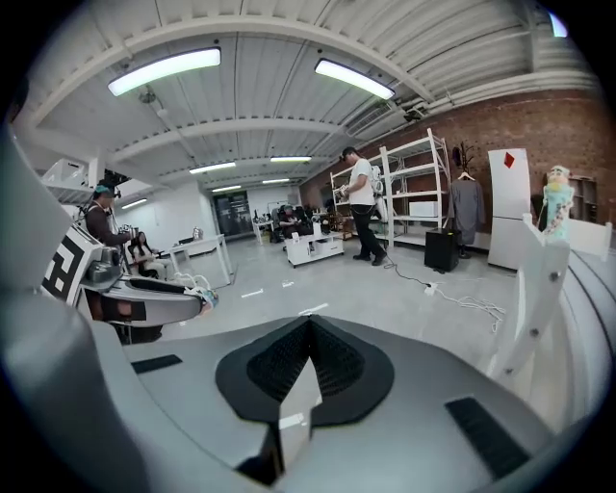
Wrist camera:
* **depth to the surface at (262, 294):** 1.7 metres
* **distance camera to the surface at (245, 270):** 2.6 metres
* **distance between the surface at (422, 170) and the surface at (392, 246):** 1.6 metres
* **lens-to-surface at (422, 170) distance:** 2.0 metres
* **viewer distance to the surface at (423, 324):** 0.9 metres
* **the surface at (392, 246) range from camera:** 2.8 metres
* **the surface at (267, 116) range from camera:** 2.2 metres
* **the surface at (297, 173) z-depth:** 5.9 metres
